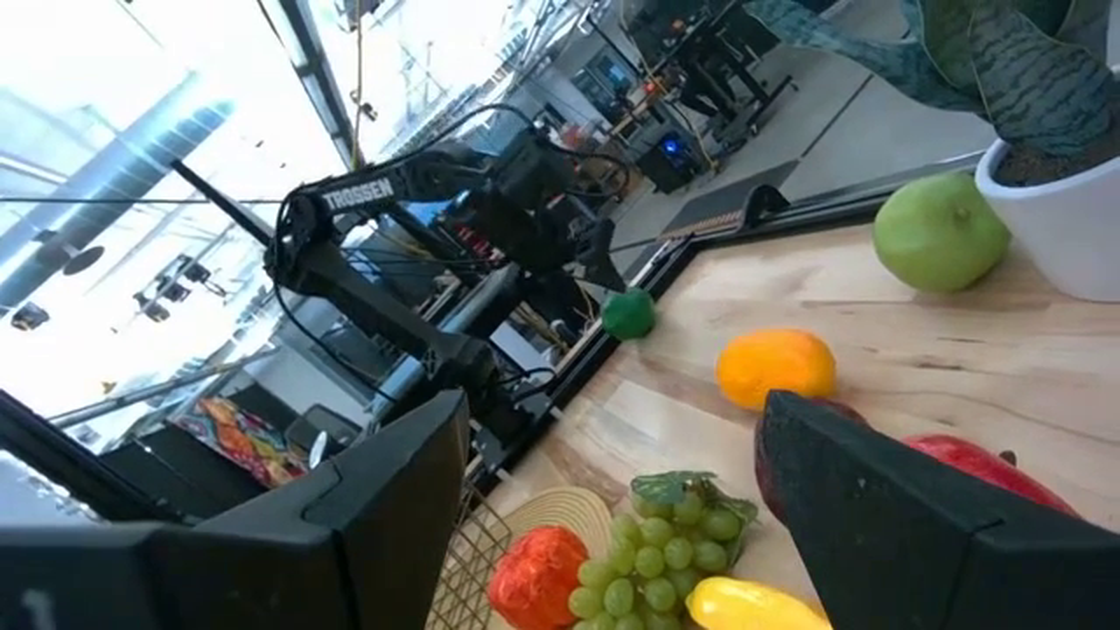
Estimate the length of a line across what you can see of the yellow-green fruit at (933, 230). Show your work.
Actual size: about 7.2 cm
Edges: (903, 186), (970, 284)
Size in pixels = sqrt((970 - 903)^2 + (284 - 186)^2) = 119 px
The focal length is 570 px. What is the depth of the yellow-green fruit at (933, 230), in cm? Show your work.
Distance = focal length * actual size / size in pixels = 570 * 7.2 / 119 = 34.5 cm
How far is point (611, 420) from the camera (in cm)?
63.0
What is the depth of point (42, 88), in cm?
291.2
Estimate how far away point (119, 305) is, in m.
3.53
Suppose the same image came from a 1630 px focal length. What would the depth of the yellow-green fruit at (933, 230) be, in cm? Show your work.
Distance = focal length * actual size / size in pixels = 1630 * 7.2 / 119 = 98.6 cm
